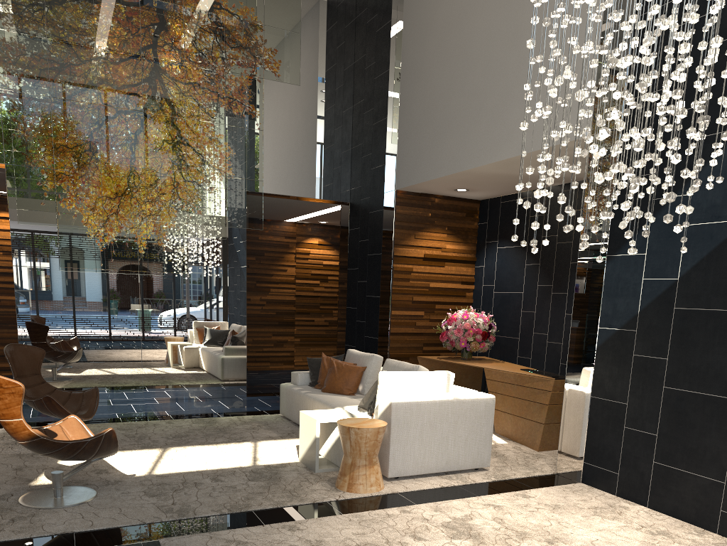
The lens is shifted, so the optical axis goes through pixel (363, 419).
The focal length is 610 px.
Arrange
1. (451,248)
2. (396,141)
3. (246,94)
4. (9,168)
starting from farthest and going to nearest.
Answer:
1. (451,248)
2. (396,141)
3. (246,94)
4. (9,168)

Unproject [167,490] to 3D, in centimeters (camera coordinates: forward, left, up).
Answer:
(456, 146, -52)

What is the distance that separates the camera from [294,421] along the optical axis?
6994mm

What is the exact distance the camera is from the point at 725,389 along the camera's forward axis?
400 centimetres

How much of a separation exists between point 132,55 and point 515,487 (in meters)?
5.98

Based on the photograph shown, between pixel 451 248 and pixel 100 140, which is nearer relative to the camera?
pixel 100 140

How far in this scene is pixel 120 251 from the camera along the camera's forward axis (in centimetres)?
685

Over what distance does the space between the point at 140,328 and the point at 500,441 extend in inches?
189

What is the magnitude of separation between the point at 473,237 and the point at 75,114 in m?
4.95

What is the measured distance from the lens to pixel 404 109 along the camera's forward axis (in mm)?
7399

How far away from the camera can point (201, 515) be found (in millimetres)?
4090

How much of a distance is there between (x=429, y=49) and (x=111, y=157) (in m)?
3.71

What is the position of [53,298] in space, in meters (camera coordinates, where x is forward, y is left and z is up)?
(7.46, 3.78, 1.48)

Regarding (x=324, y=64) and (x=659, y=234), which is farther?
(x=324, y=64)

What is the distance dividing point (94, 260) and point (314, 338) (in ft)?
18.9

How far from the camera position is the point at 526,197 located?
7436 mm

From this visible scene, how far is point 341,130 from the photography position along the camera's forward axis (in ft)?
28.3

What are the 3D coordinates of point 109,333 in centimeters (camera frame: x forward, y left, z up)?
(781, 324, 111)

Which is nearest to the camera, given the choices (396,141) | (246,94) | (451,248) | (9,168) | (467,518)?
(467,518)

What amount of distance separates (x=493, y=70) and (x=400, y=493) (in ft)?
13.8

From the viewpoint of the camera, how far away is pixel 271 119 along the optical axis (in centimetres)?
818

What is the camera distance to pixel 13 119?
6.19m

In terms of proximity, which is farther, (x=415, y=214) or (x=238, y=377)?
(x=238, y=377)
